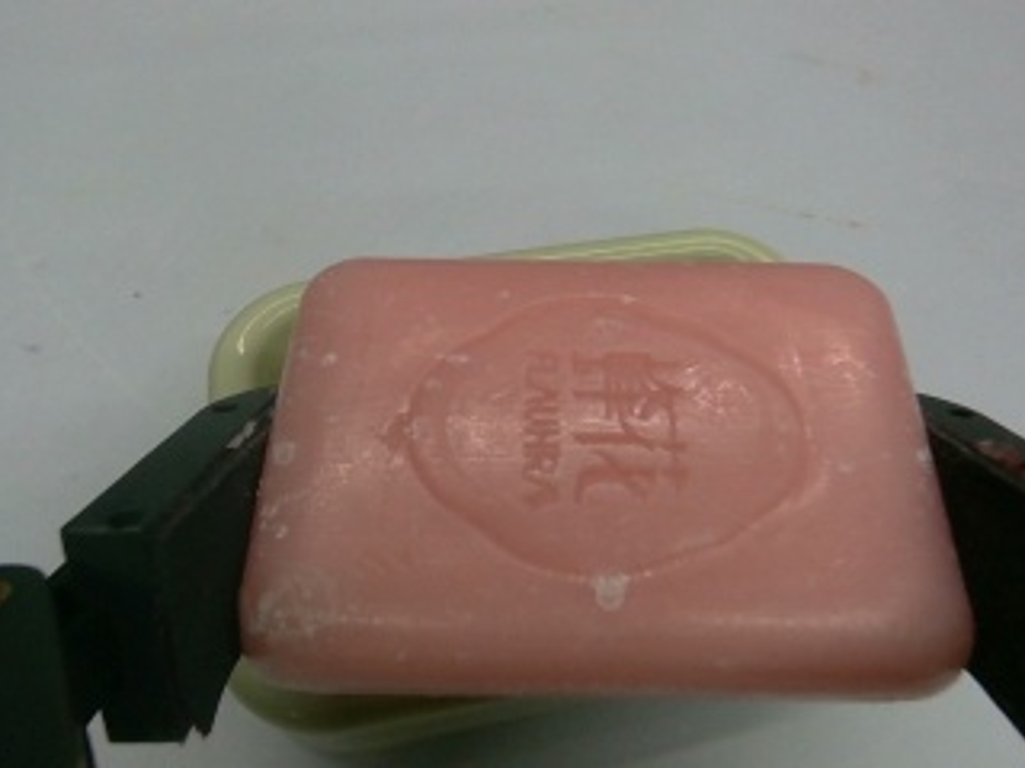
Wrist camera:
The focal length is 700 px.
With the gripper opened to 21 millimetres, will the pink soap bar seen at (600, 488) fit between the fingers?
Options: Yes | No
No
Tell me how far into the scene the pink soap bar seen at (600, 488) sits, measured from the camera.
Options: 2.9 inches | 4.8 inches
2.9 inches
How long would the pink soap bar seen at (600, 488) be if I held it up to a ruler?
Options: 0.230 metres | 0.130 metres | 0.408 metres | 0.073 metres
0.073 metres
